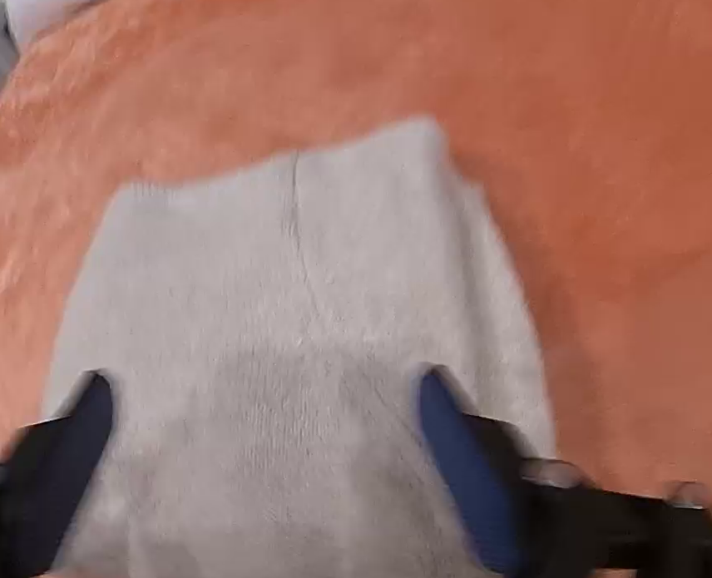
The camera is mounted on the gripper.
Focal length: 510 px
> Depth check: which is nearer the camera, pixel (x=25, y=114) or pixel (x=339, y=452)?
Pixel (x=339, y=452)
> Looking at this photo, what's the depth of the garment at (x=296, y=362)? Round it.
Approximately 21 cm
> How far off is pixel (x=481, y=354) from whoever took this picture? Round it.
Approximately 19 cm
